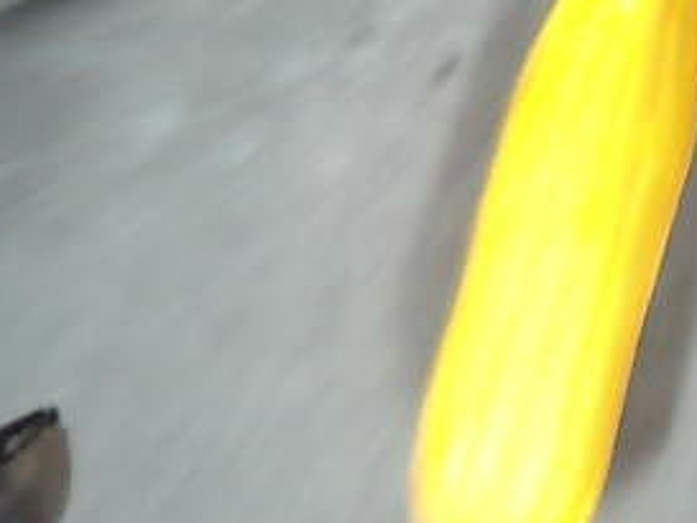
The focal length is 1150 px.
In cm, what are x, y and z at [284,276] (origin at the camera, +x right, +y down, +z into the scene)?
(-1.5, 0.4, 28.5)

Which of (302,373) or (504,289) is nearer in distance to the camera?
(504,289)

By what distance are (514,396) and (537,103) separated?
0.061 metres

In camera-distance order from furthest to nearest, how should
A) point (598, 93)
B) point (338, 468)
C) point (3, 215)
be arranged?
point (3, 215) > point (338, 468) > point (598, 93)

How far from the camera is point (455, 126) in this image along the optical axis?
0.270m

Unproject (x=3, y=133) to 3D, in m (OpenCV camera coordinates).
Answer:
(-0.090, -0.034, 0.316)

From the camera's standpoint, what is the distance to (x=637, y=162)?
0.739ft

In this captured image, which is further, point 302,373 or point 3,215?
point 3,215

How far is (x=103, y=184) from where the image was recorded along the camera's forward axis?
0.304 metres

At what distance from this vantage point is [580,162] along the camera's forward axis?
0.227 m

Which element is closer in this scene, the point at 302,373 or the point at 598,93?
the point at 598,93

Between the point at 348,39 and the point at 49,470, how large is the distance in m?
0.176

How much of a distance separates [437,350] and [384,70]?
6.9 centimetres

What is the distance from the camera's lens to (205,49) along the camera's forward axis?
295mm

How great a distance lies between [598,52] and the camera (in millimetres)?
228

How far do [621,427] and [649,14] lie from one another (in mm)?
92

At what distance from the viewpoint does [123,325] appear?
11.84 inches

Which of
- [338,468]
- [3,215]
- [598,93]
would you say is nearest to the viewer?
[598,93]

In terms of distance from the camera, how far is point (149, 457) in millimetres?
297

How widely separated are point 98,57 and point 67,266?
0.055m

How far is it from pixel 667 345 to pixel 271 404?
3.81 inches

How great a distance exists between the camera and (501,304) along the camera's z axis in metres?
0.231

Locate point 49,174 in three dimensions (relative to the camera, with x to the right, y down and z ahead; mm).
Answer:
(-77, -23, 310)
